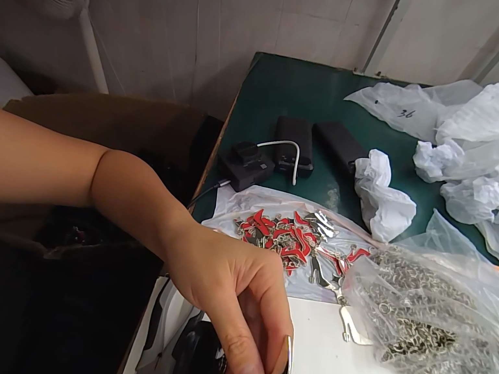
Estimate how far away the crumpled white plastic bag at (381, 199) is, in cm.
39.0
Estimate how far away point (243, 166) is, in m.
0.399
